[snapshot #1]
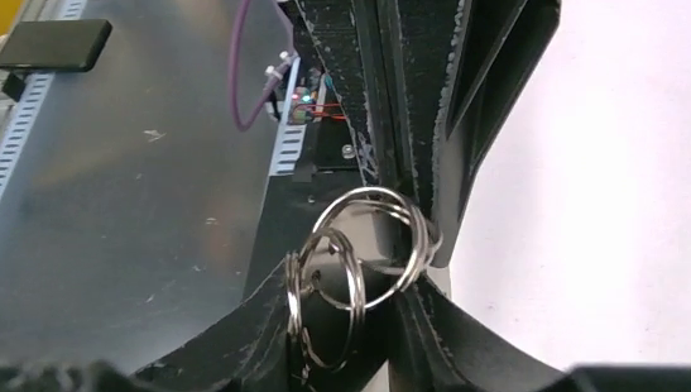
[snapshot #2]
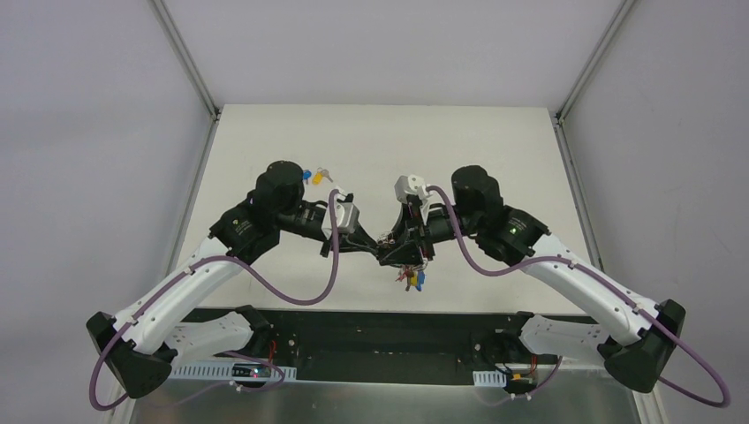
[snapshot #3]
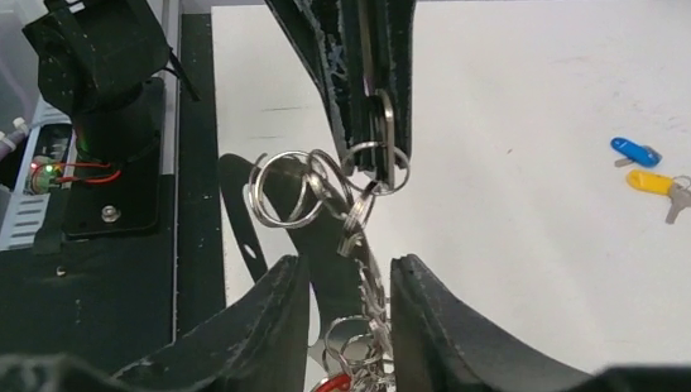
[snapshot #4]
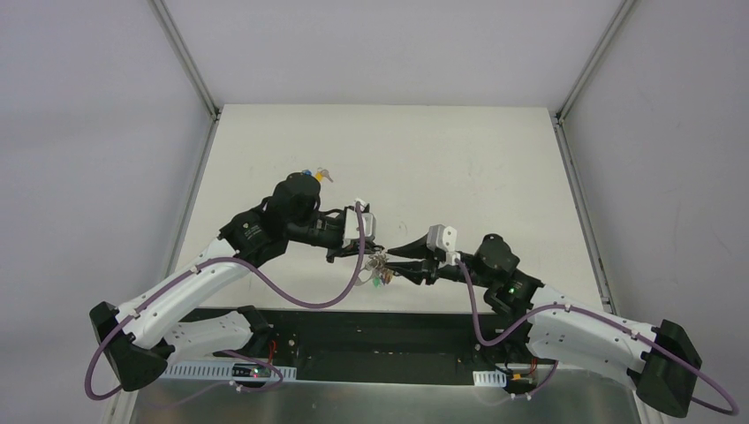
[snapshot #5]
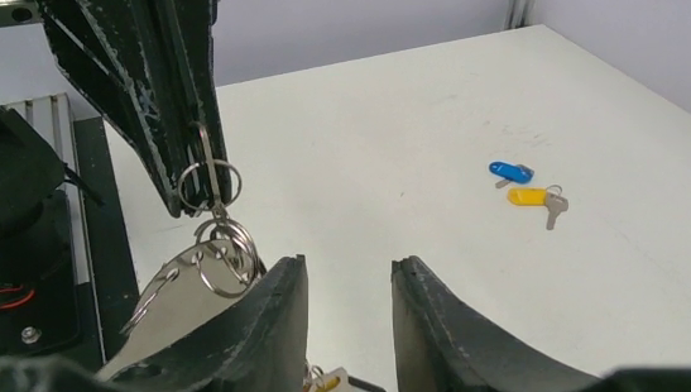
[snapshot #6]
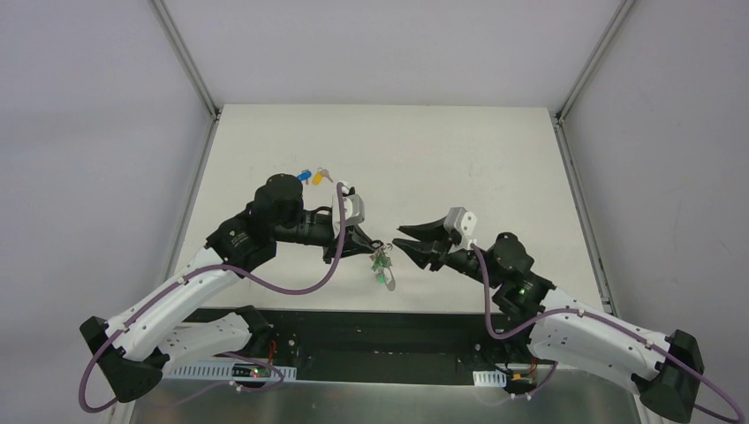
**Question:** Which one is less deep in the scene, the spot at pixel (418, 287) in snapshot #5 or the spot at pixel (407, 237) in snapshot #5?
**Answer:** The spot at pixel (418, 287) in snapshot #5.

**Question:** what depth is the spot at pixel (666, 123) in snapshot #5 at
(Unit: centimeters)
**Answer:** 68.5 centimetres.

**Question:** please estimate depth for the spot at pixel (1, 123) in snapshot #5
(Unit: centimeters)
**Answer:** 41.6 centimetres.

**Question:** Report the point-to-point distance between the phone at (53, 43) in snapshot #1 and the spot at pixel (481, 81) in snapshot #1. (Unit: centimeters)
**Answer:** 71.7 centimetres.

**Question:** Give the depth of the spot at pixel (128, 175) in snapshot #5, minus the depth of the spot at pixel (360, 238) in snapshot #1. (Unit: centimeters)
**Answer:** 46.8 centimetres.

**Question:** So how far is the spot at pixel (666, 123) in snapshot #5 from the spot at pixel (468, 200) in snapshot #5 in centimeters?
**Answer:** 31.8 centimetres.

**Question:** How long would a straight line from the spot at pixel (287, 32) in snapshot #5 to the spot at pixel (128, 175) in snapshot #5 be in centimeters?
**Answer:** 32.5 centimetres.

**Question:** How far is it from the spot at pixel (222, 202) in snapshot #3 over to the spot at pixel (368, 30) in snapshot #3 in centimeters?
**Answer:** 34.8 centimetres.

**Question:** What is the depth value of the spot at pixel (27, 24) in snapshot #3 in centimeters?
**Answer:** 38.1 centimetres.

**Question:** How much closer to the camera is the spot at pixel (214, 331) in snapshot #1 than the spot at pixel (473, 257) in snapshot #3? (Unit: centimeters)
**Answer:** 34.1 centimetres.

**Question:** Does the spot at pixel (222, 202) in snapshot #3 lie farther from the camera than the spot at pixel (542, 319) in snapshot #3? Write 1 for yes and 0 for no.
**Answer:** 1

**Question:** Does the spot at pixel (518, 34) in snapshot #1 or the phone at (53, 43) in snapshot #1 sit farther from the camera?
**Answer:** The phone at (53, 43) in snapshot #1.

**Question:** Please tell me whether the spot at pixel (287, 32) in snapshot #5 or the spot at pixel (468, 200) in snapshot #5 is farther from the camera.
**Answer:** The spot at pixel (287, 32) in snapshot #5.

